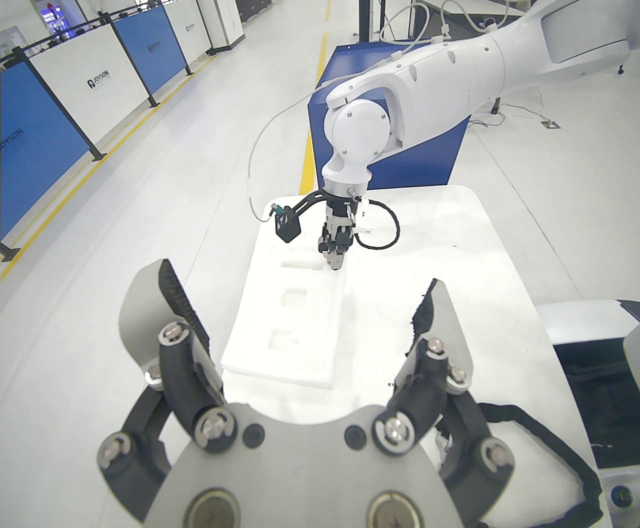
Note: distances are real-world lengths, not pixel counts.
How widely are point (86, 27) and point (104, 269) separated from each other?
3.375 m

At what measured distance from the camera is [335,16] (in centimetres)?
470.6

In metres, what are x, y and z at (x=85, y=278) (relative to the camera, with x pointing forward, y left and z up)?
(1.531, 1.478, -0.067)

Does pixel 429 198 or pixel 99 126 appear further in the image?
pixel 99 126

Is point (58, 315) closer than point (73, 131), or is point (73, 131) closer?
point (58, 315)

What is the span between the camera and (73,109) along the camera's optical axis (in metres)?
2.370

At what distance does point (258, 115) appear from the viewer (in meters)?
2.624

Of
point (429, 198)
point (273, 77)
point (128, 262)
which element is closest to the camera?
point (429, 198)

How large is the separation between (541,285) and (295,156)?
183.2cm

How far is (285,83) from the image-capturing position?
10.051 feet

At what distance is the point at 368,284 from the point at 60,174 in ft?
11.166

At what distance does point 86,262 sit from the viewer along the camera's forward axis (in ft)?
5.343

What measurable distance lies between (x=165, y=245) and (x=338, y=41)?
467.8 centimetres

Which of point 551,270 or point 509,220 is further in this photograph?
point 509,220

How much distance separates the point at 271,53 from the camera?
4.090 meters

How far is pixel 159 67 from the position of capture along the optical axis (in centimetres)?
348.9

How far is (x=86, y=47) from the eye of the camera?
238.6cm

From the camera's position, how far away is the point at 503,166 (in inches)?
62.12

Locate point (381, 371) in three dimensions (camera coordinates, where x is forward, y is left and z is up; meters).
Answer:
(0.412, -0.130, -0.179)

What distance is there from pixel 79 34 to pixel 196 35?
8.574ft

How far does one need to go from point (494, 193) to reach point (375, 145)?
1.596 m

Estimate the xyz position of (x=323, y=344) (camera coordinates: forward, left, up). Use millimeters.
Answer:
(419, -30, -133)

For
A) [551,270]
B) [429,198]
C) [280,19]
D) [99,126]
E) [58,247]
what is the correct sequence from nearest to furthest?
[429,198], [551,270], [58,247], [99,126], [280,19]
